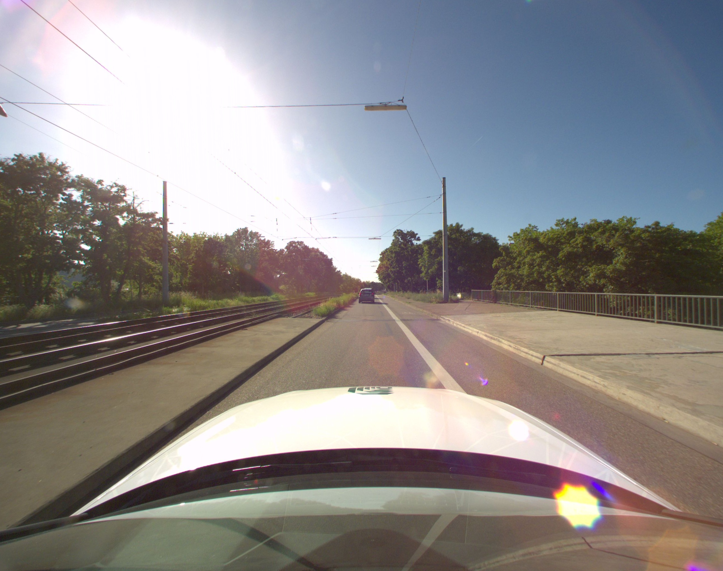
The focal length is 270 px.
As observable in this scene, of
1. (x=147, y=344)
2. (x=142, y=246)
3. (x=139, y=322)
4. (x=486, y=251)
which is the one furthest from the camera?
(x=486, y=251)

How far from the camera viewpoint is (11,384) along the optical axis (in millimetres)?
3351

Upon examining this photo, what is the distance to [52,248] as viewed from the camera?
48.6 ft

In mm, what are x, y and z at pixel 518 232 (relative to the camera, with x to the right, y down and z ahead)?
(26070, -8590, 46248)

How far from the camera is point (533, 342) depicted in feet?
21.6

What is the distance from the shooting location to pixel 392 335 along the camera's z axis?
28.1ft

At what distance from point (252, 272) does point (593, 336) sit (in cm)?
5439

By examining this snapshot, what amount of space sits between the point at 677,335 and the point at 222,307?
828 inches

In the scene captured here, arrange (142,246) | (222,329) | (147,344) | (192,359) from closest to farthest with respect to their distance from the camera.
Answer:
1. (192,359)
2. (147,344)
3. (222,329)
4. (142,246)

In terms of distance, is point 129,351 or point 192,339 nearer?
point 129,351

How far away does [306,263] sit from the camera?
70.1 m

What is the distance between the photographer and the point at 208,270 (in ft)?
128

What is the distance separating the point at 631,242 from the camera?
13.4 meters

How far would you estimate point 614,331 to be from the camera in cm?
765

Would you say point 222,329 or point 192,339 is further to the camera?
point 222,329

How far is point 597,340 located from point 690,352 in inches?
57.6

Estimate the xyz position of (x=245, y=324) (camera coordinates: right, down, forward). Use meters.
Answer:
(-4.22, 1.38, 9.43)

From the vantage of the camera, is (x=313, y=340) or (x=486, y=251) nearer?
(x=313, y=340)

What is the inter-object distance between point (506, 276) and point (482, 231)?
18877 millimetres

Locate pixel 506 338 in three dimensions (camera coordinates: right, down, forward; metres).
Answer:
(3.72, 1.42, 7.20)

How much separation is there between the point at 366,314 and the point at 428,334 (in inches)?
279

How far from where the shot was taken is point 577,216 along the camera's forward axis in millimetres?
33390

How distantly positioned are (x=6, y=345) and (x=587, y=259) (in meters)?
23.0
